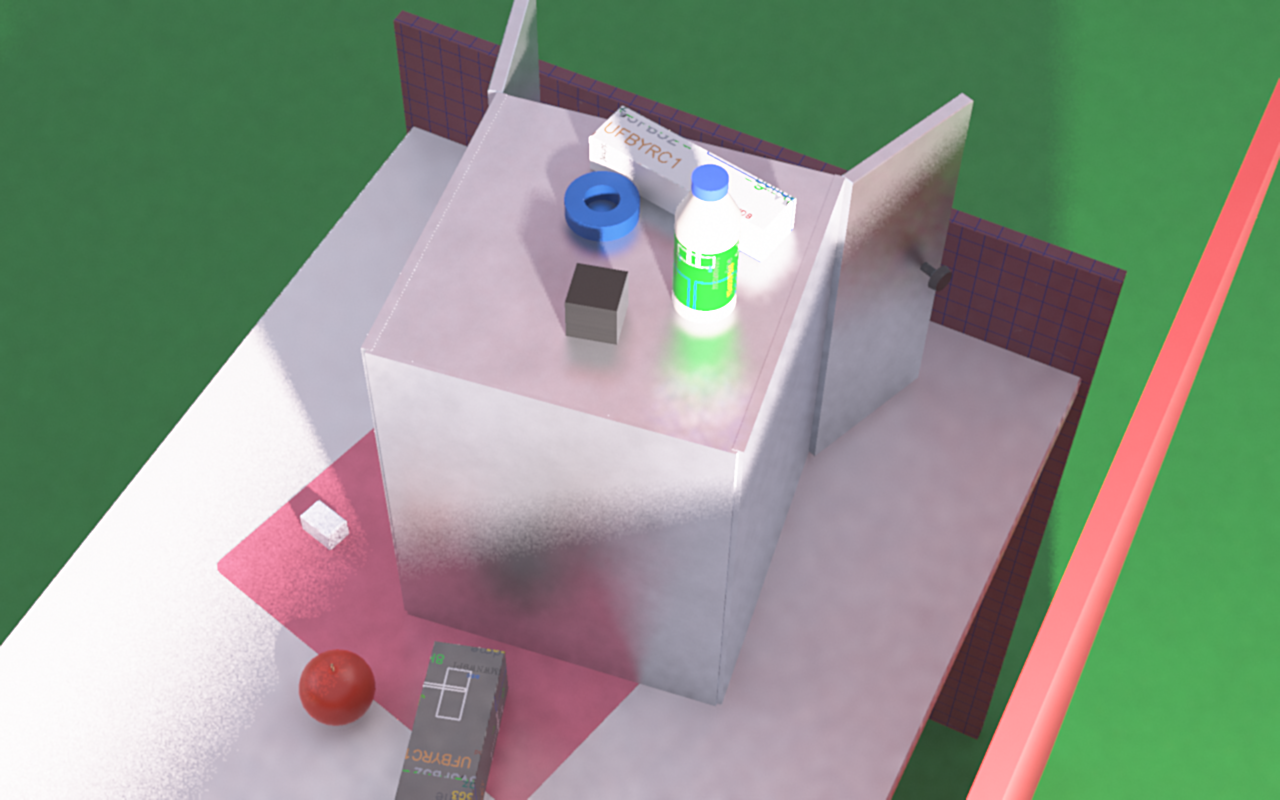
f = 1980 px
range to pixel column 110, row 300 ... 333 centimeters
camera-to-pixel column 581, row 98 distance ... 221 centimeters
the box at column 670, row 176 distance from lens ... 171 centimeters
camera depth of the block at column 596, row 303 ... 162 centimeters
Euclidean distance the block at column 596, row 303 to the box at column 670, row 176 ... 16 centimeters
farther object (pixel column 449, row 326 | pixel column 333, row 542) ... pixel column 333, row 542
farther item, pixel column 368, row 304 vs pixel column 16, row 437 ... pixel column 16, row 437
